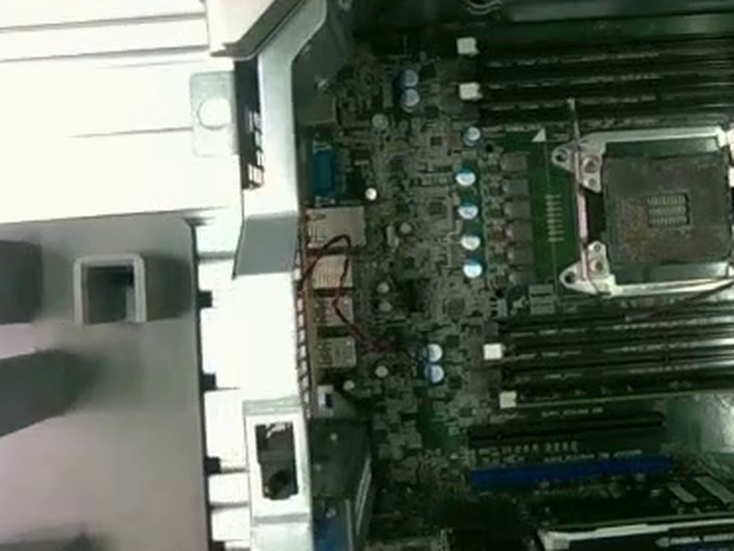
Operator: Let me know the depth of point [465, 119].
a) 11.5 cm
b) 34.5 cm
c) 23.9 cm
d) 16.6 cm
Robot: b
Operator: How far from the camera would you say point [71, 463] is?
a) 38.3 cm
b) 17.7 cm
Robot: a
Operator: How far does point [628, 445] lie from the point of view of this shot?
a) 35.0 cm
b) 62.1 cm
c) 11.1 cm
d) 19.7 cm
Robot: a
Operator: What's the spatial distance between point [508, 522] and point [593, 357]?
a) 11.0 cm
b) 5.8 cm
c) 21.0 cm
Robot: c
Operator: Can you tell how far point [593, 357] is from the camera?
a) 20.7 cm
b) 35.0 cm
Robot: b
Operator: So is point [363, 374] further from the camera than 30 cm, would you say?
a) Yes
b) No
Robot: a
